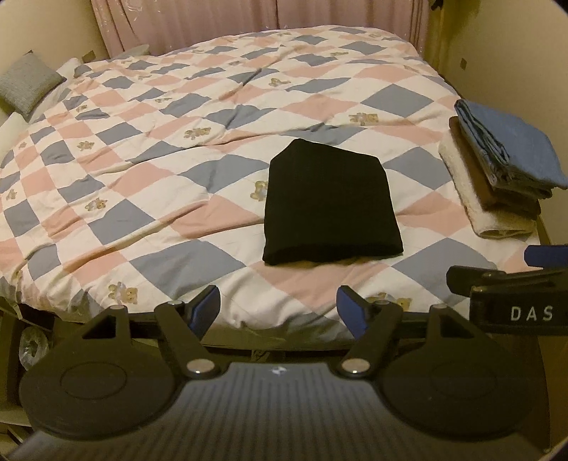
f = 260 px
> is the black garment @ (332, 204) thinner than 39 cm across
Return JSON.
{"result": true}
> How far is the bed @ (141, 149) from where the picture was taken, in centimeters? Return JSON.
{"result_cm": 71.4}
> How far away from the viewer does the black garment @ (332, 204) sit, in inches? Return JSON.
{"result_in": 18.0}
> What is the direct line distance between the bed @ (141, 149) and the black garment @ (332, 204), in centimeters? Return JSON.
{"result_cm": 61.1}
